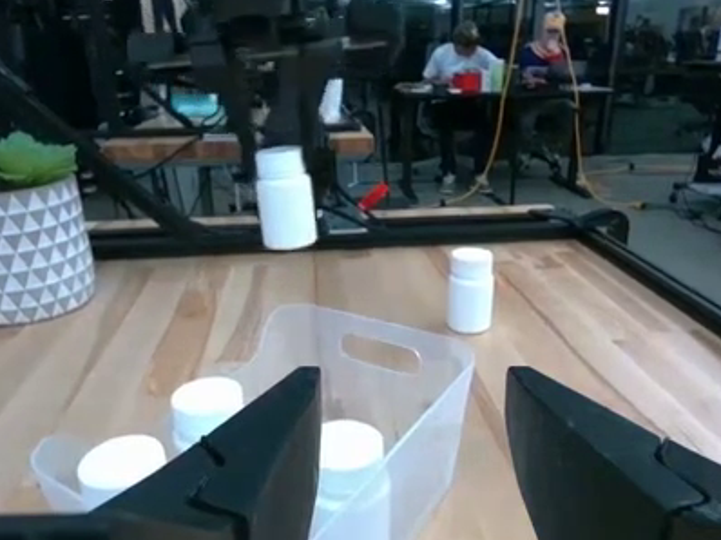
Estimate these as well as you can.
(1) How far must the end effector travel sideways and vertically to aim directly at the round white cap at (350, 437), in inches?
Solution: Left 0.8 in, down 3.8 in
(2) How far must the jaws travel forward to reach the level of the round white cap at (350, 437), in inches?
Solution: Roughly 5.2 in
(3) The bottle at (471, 261) — depth, in inches?
Solution: Roughly 20.0 in
(4) sideways offset the bottle at (471, 261) vs gripper
Use inches.
Solution: Right 3.0 in
